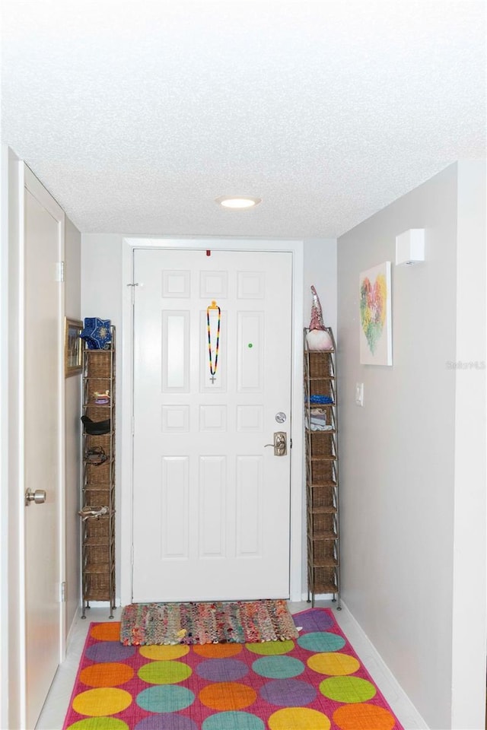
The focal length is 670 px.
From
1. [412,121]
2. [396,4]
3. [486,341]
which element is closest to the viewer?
[396,4]

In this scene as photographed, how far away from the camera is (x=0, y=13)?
1379 mm

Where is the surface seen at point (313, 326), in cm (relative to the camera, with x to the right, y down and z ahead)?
(43, -23, 405)

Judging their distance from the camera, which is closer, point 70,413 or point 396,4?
point 396,4

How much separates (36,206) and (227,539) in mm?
2361

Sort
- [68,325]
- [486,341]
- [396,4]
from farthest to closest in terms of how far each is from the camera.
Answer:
[68,325] → [486,341] → [396,4]

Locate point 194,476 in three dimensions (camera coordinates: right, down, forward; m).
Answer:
(-0.30, 0.69, 4.10)

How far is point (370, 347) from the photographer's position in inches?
135

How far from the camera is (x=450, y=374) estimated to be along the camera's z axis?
8.14 feet

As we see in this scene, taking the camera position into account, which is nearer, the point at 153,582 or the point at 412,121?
the point at 412,121

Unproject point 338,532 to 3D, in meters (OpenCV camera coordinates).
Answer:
(0.58, 1.02, 4.05)

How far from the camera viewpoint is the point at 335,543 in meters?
4.09

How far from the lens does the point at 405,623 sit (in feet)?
9.73

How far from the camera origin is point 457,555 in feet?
8.10

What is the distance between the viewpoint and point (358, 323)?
3.71 meters

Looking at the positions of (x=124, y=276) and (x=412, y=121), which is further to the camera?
(x=124, y=276)

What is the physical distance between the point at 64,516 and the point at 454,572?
1.88m

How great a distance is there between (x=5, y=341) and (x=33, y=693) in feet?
4.76

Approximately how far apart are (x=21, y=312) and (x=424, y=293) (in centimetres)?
159

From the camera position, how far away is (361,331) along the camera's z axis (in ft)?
11.8

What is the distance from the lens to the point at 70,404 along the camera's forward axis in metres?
3.63

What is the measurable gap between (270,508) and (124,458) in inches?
37.6

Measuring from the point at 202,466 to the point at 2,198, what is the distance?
2282 millimetres
